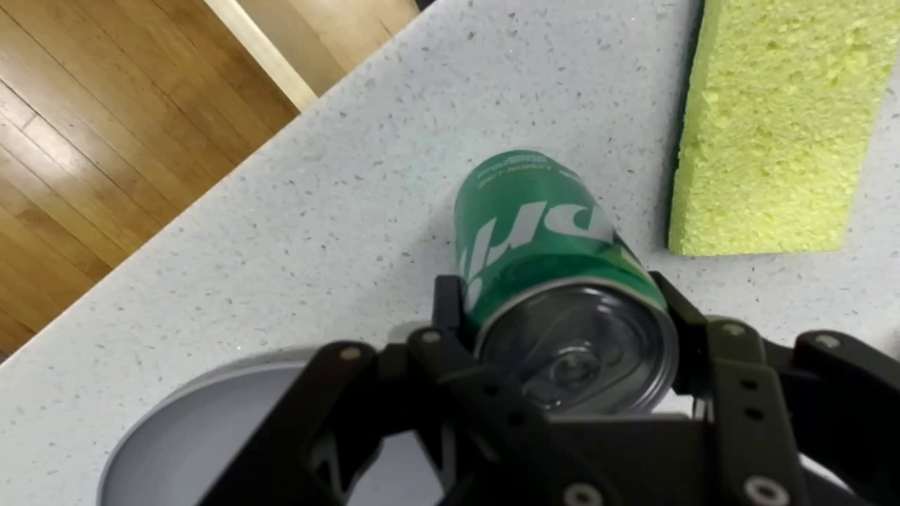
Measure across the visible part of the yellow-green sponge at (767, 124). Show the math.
Physical size ≈ 7.0 cm
Endpoints: (684, 112), (868, 139)
Size in the image = √((868 − 684)² + (139 − 112)²) = 186 px
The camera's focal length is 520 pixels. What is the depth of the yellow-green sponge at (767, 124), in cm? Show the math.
Distance = focal length × physical size / size in the image = 520 × 7.0 / 186 = 19.6 cm
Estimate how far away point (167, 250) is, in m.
0.222
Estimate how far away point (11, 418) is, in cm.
25.7
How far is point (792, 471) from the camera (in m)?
0.074
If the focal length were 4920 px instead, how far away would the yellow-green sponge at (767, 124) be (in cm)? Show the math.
Distance = focal length × physical size / size in the image = 4920 × 7.0 / 186 = 185.2 cm
